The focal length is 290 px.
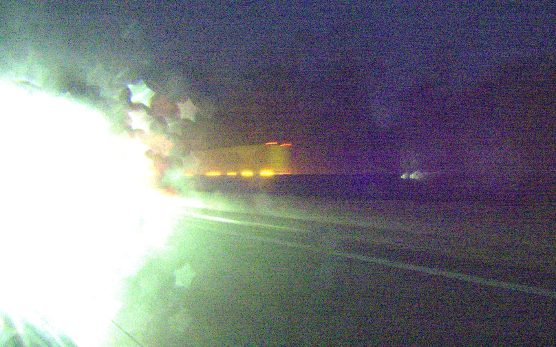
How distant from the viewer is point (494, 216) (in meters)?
4.96

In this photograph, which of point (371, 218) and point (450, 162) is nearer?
point (371, 218)

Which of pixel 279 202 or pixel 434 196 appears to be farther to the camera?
pixel 279 202

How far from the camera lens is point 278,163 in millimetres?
31071

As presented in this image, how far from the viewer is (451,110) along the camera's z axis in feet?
96.2

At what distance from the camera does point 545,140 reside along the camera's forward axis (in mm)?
25644

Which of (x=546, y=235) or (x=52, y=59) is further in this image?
(x=546, y=235)

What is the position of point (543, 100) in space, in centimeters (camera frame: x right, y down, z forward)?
(2340, -611, 2503)

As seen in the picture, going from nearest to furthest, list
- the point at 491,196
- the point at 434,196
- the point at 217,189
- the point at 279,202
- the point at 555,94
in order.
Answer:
the point at 491,196 < the point at 434,196 < the point at 279,202 < the point at 217,189 < the point at 555,94

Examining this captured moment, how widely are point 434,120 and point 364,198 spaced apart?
29937mm

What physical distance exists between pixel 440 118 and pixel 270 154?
61.0 feet

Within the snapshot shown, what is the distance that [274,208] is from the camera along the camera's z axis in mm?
8285

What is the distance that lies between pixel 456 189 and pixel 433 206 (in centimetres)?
120

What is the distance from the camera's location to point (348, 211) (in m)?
6.73

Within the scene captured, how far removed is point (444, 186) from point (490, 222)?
177 centimetres

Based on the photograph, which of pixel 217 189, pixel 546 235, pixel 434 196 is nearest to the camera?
pixel 546 235

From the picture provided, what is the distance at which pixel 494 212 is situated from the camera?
16.3 feet

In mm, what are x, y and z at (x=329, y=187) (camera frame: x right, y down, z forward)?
(1636, 426, 8398)

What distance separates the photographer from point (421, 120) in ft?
103

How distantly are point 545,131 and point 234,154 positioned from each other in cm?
2942

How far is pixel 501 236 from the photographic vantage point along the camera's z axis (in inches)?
193

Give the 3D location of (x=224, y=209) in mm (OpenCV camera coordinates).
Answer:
(-1656, 1216, 9723)

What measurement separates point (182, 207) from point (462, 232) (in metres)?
9.42
